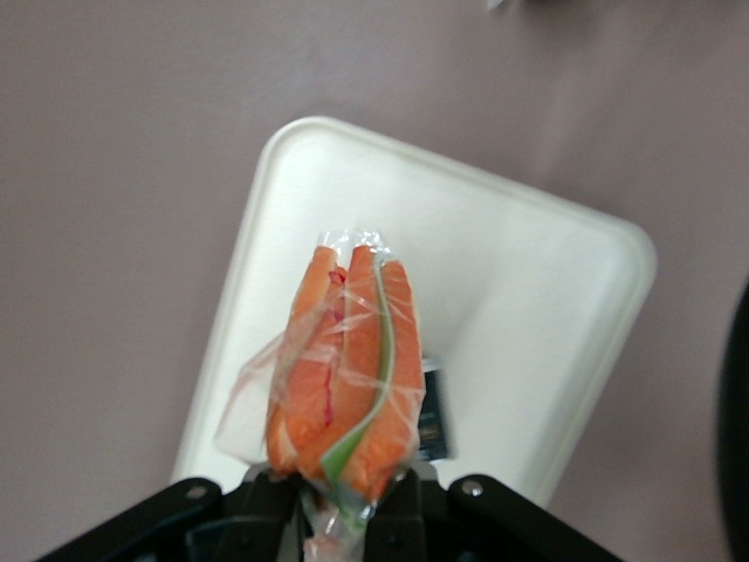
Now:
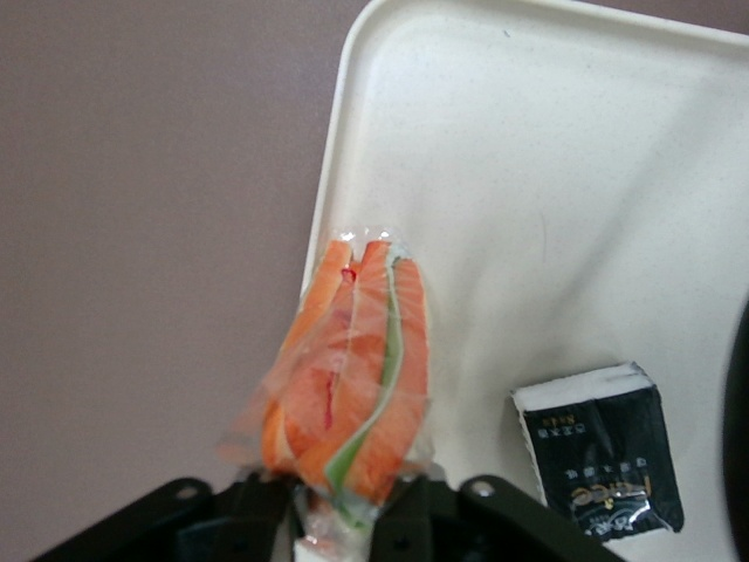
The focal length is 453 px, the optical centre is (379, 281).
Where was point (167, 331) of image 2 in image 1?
[121, 318]
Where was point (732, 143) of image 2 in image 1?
[488, 232]
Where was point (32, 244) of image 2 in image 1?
[21, 247]
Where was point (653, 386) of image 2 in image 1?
[434, 371]
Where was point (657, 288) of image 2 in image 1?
[447, 313]
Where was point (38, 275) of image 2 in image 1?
[22, 270]
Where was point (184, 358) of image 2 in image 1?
[131, 338]
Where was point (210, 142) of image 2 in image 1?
[167, 193]
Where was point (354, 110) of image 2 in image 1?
[267, 186]
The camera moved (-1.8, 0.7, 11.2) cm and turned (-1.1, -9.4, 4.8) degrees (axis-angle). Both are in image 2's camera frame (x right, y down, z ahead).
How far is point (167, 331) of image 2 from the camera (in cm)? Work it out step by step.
Same point in image 1: (121, 318)
Lens distortion: small
With the camera's turn undone = (121, 318) rotated by (1.1, 9.4, -4.8) degrees = (215, 324)
Parallax in x = 215 - 167 = 48 px
Pixels from centre = 215 - 379 = -164 px
Depth = (focal length · move right - pixels from centre · move ahead) / parallax = (453 · (-1.8) - (-164) · 11.2) / 48 = (-815.4 - (-1836.8)) / 48 = 1021.4 / 48 = 21.3 cm
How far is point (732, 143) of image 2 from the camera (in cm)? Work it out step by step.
Same point in image 1: (488, 232)
Lens distortion: small
With the camera's turn undone = (488, 232) rotated by (1.1, 9.4, -4.8) degrees = (566, 208)
Parallax in x = 566 - 732 = -166 px
Pixels from centre = 566 - 379 = 187 px
Depth = (focal length · move right - pixels from centre · move ahead) / parallax = (453 · (-1.8) - 187 · 11.2) / (-166) = (-815.4 - 2094.4) / (-166) = -2909.8 / (-166) = 17.5 cm
